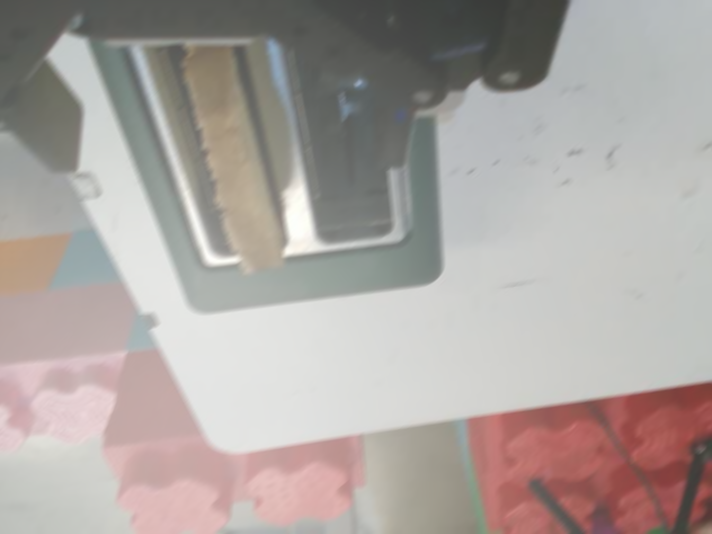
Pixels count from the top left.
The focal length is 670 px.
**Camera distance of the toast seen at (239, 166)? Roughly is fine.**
Looks like 22 cm.

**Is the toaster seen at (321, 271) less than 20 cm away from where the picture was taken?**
nope

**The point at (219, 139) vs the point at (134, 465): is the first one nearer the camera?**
yep

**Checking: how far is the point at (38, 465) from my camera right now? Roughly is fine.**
That's 170 cm.

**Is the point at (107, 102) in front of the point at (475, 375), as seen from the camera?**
yep

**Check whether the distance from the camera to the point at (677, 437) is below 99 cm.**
yep

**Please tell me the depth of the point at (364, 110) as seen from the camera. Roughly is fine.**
Maybe 36 cm.

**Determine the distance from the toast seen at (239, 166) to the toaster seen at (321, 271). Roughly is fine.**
Around 10 cm, point to point.

